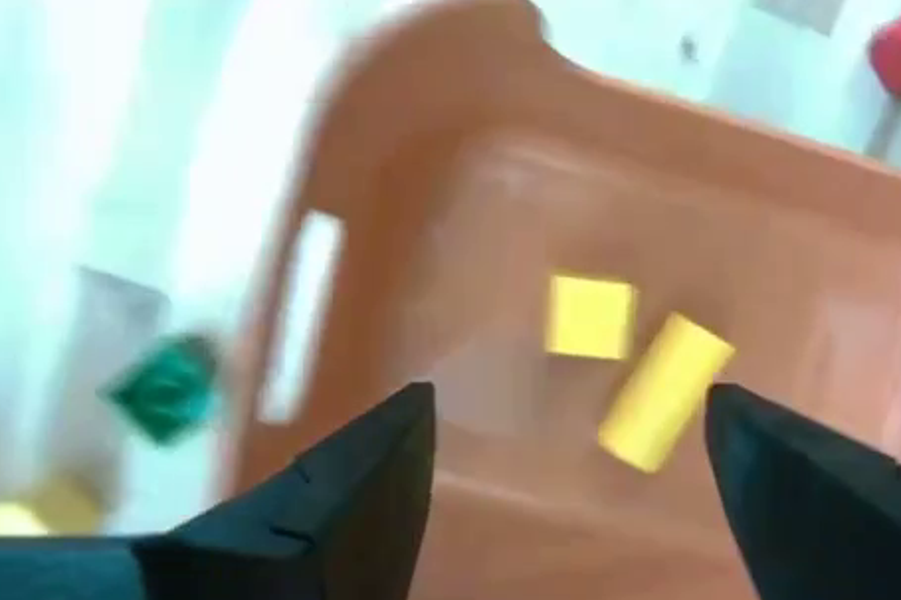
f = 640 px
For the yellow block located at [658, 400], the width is 1 inch.
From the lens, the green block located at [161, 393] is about 10 inches away.
